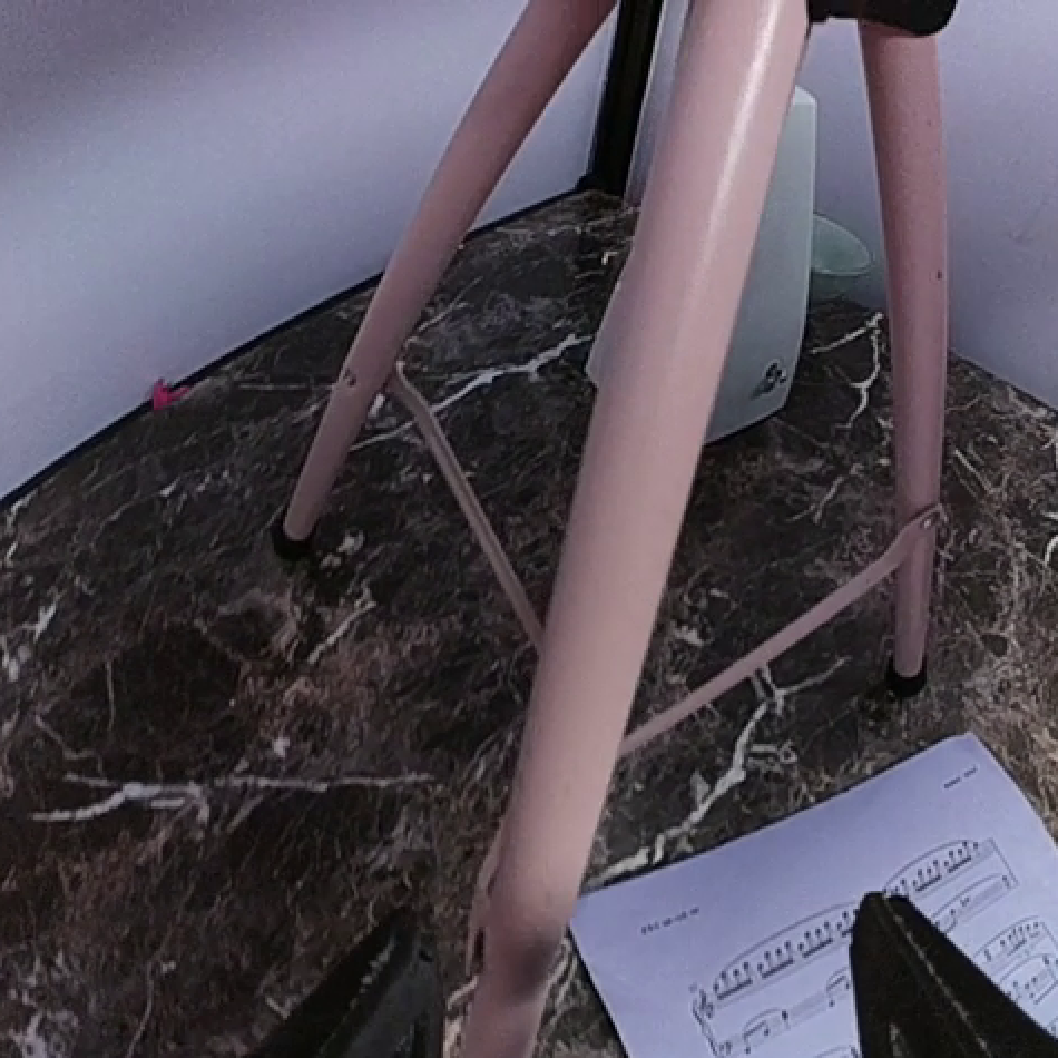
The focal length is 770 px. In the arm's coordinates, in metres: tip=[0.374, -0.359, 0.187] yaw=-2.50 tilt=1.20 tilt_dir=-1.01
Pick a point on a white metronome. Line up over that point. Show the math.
White metronome: at (765, 355)
Spot straight below the gripper: (558, 1055)
Error right in the picture ~ 0.094 m
Error up in the picture ~ 0.344 m
Picture right, in the arm's axes = (cos(yaw), sin(yaw)) = (cos(-2.50), sin(-2.50)) = (-0.801, -0.598)
Picture up, in the arm's axes = (-sin(yaw), cos(yaw)) = (0.598, -0.801)
Move = error right * picture right + error up * picture up = 0.094 * (-0.801, -0.598) + 0.344 * (0.598, -0.801) = (0.130, -0.332) m
New position = tip + move = (0.374, -0.359) + (0.130, -0.332) = (0.504, -0.691) m
Distance to move = sqrt(0.130**2 + (-0.332)**2) = 0.357 m
Lined up to begin with (within 0.02 m)? 0.357 >= 0.02, so no
